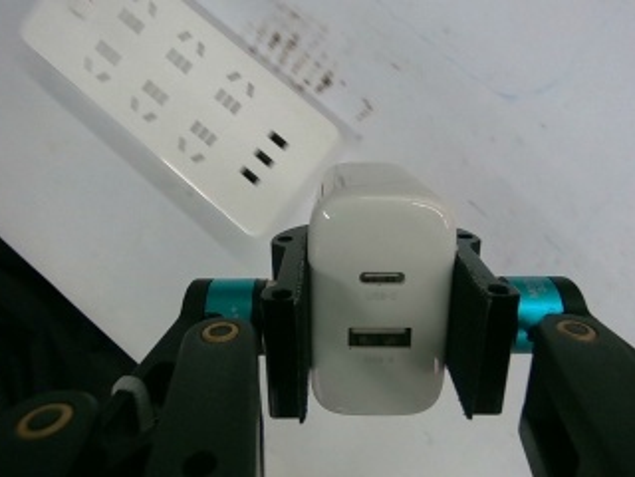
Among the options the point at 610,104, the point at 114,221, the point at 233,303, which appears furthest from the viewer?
the point at 114,221

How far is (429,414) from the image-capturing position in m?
0.282

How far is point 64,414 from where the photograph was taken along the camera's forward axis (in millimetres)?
55

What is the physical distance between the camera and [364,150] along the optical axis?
0.284 metres

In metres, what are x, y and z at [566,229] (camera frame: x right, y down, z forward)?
(0.156, -0.006, 0.266)

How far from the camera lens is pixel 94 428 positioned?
5.4 cm

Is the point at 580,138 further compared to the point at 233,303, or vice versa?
the point at 580,138

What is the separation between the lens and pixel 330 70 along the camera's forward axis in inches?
11.22

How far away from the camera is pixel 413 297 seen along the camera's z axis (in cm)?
9.2

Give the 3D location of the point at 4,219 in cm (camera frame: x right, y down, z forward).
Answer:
(-23.2, -1.4, 32.3)

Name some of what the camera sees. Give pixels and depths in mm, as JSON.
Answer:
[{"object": "white USB charger", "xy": [381, 299], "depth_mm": 92}]

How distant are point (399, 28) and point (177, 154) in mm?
164

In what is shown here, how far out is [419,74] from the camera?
0.277 m

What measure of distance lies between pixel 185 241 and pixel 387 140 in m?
0.155

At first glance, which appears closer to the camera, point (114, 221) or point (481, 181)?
point (481, 181)

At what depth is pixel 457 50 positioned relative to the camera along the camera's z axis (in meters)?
0.273

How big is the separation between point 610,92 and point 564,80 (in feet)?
0.092

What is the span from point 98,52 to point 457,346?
0.952 feet
